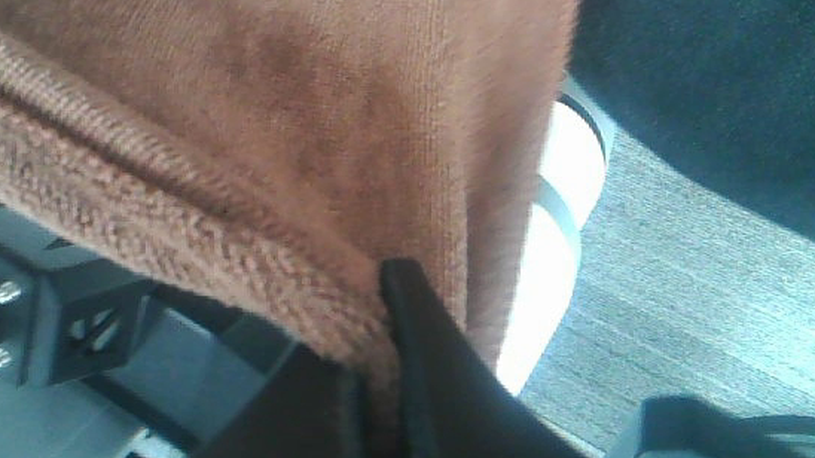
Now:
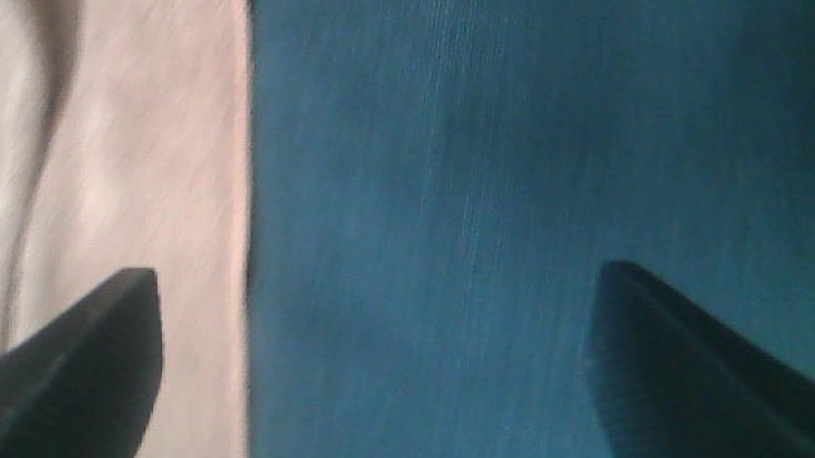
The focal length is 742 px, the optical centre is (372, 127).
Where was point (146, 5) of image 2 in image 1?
out of view
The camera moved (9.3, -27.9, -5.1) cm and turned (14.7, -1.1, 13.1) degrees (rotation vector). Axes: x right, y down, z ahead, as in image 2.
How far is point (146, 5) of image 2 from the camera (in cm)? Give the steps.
In image 1: out of view, so can't triangulate
Depth by eye ~ 21.9 cm
